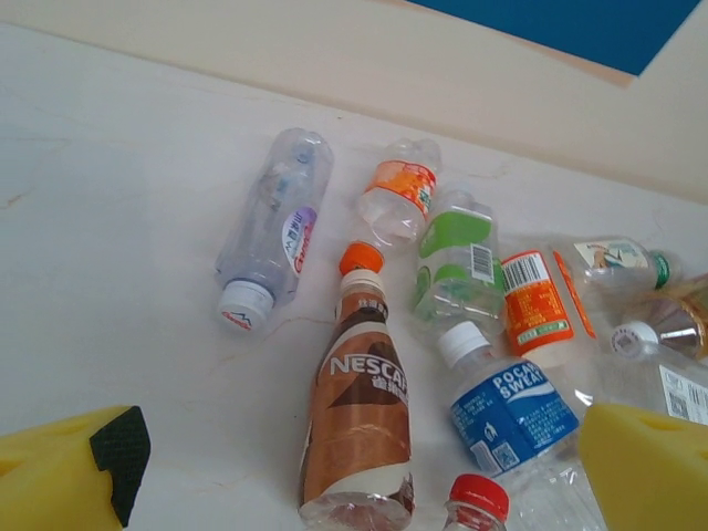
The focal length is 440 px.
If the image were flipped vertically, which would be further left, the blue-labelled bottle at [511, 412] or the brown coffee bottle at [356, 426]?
the brown coffee bottle
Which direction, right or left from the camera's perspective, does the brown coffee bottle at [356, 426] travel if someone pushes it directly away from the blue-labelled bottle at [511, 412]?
left
